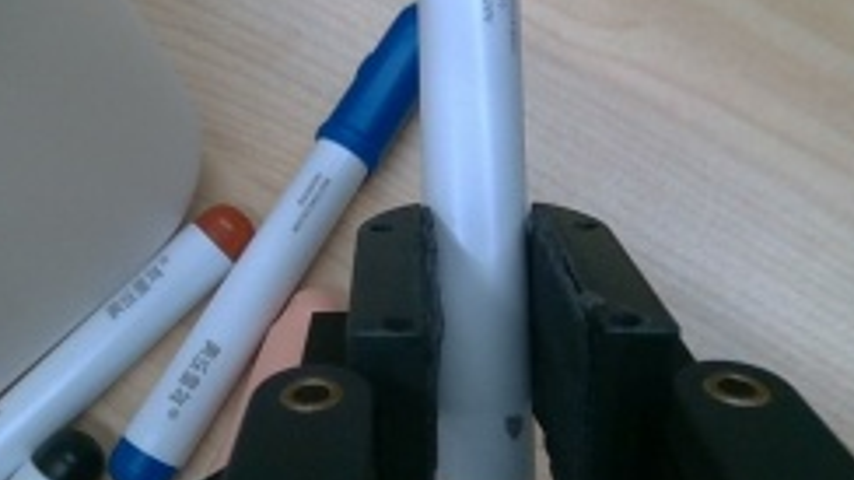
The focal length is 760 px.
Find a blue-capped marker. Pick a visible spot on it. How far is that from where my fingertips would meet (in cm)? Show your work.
Where the fingertips would meet: at (471, 272), depth: about 11.2 cm
Blue-capped marker: at (358, 131), depth: about 18.0 cm
Ahead = object depth - fingertip depth = 18.0 - 11.2 = 6.8 cm
Right of the fingertips: about -2.1 cm
Down from the fingertips: about -2.8 cm
Total distance = sqrt(ahead^2 + right^2 + down^2) = sqrt(6.8^2 + (-2.1)^2 + (-2.8)^2) = 7.6 cm
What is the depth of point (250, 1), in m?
0.211
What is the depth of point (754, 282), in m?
0.178
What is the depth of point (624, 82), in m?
0.197
